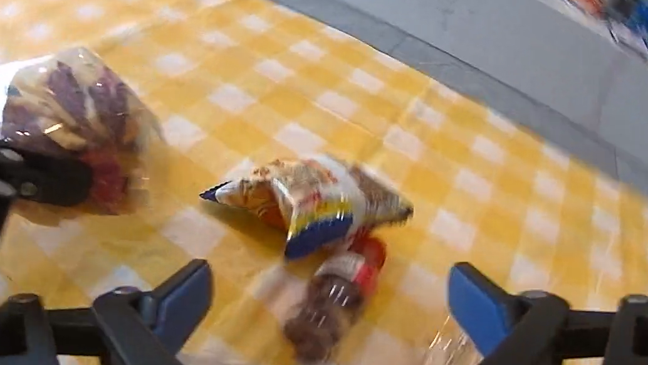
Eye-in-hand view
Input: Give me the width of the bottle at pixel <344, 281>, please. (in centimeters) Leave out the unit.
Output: 2.8
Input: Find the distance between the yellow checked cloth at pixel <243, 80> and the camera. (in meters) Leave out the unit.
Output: 0.370
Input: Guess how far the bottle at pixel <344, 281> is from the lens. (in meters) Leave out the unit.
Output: 0.219
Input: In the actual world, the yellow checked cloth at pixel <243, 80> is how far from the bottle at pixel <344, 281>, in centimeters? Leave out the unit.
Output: 20.7
